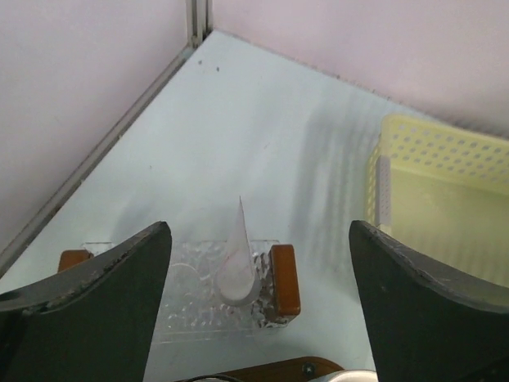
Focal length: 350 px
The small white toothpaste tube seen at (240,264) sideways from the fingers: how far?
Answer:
0.5 inches left
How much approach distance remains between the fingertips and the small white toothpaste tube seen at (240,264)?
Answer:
1.0 inches
